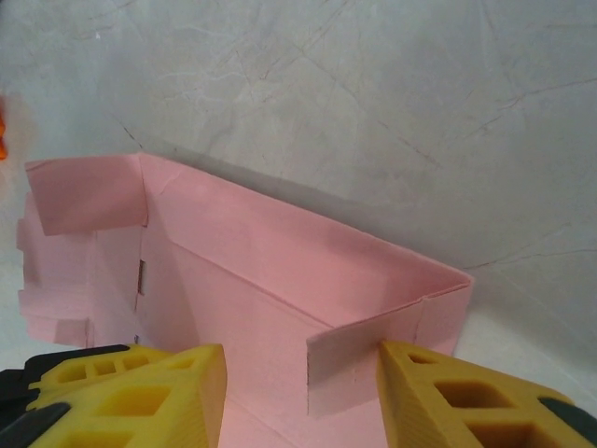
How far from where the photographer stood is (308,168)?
0.128 meters

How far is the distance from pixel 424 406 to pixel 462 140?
71mm

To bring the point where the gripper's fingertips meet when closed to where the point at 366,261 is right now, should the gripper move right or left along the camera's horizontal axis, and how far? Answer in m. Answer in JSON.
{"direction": "right", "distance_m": 0.022}

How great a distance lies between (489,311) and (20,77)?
0.960ft

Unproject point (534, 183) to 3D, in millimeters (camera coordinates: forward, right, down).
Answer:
(92, 61, -11)

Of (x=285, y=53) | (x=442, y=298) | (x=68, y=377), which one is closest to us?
(x=442, y=298)

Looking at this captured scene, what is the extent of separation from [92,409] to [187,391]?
1.6cm

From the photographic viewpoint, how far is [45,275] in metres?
0.210

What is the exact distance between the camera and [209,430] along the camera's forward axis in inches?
3.09

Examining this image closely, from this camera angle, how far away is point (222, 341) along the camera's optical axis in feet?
0.536

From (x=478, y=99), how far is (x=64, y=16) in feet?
0.713

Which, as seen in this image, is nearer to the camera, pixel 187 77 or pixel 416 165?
pixel 416 165

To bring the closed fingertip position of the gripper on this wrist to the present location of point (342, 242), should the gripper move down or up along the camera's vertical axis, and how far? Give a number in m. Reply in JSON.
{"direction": "up", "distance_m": 0.029}

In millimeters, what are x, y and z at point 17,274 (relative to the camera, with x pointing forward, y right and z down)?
(283, -216, 39)

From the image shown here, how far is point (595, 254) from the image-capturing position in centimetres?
8.8

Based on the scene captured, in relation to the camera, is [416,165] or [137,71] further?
[137,71]

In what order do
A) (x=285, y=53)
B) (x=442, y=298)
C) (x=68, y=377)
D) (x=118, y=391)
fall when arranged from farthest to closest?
1. (x=68, y=377)
2. (x=285, y=53)
3. (x=442, y=298)
4. (x=118, y=391)

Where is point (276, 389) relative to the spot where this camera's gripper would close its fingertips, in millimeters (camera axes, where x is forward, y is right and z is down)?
(57, -9, 32)

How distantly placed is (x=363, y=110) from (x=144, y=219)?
120mm

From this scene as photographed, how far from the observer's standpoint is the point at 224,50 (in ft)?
0.464

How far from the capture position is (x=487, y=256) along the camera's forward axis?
101mm

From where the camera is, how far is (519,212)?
0.312 feet

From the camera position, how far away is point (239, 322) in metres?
0.156

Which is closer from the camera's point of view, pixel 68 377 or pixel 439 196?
pixel 439 196

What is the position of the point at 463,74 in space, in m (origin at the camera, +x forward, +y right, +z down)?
(0.098, 0.045, -0.041)

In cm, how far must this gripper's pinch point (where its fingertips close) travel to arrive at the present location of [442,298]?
4.3
